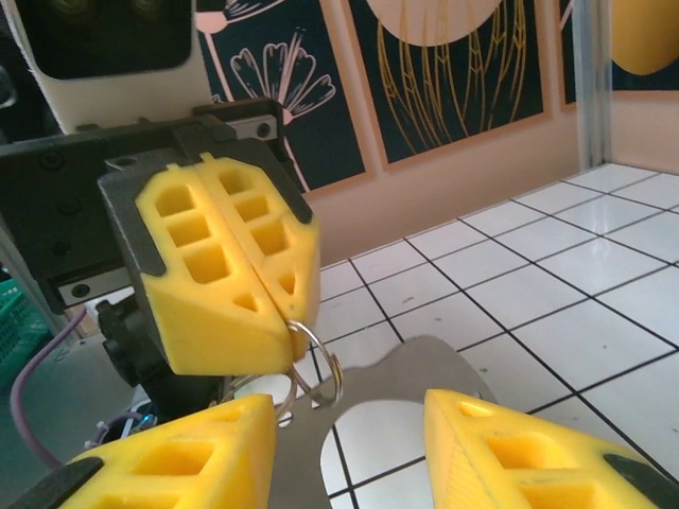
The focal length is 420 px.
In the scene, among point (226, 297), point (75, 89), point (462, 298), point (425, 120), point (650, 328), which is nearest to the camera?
point (226, 297)

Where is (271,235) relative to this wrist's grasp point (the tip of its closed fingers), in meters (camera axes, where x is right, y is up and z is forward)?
(-0.021, 0.041, 0.026)

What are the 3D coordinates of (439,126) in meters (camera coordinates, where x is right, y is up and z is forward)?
(0.177, 0.233, 0.737)

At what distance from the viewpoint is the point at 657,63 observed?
0.643 metres

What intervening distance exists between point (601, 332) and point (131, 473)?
438mm

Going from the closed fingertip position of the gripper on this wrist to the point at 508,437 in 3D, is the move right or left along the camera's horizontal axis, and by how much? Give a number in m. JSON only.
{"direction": "right", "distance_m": 0.026}

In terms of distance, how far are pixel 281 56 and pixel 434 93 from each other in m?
0.264

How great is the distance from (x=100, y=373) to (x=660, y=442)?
0.648 meters

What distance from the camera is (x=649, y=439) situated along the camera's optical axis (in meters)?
0.294

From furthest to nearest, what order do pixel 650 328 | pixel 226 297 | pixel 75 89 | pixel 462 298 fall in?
pixel 462 298
pixel 650 328
pixel 75 89
pixel 226 297

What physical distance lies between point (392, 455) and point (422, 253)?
35.7 centimetres

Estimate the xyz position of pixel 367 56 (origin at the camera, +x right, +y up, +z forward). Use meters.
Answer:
(0.046, 0.327, 0.674)

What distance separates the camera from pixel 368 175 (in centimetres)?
74.1

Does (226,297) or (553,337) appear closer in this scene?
(226,297)

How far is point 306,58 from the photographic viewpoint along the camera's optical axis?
25.79 inches

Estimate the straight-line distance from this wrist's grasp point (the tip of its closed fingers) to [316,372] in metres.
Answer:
0.385

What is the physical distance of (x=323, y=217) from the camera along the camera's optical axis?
0.752 m

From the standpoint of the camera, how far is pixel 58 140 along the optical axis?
12.2 centimetres

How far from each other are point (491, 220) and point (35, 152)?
65.4 centimetres

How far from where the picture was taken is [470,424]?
72 millimetres

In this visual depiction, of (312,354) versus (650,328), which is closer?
(650,328)

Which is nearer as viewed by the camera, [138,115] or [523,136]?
[138,115]

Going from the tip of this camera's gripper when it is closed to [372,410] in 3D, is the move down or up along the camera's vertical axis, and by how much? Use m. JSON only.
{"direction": "down", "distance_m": 0.108}

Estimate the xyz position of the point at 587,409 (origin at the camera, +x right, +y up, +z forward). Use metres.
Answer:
(0.196, -0.119, 0.328)

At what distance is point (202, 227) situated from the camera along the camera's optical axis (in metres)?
0.115

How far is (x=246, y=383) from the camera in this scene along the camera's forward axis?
1.583ft

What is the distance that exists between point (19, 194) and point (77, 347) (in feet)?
2.283
